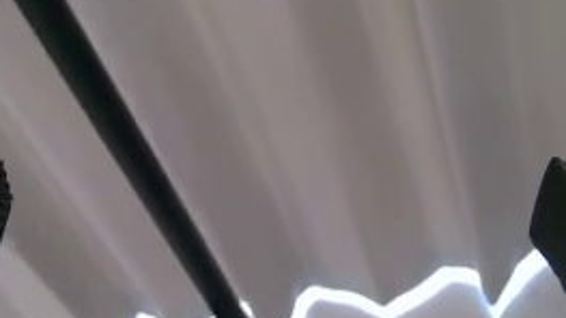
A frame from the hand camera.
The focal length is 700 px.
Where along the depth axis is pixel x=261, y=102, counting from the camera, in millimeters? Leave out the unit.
1017
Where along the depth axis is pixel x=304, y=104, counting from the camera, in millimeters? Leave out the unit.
1021
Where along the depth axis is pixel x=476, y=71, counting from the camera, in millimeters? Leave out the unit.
998
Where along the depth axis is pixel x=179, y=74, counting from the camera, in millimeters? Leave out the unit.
971
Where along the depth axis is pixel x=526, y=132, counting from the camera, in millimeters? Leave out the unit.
1077
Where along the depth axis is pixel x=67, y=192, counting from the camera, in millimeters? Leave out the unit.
1127
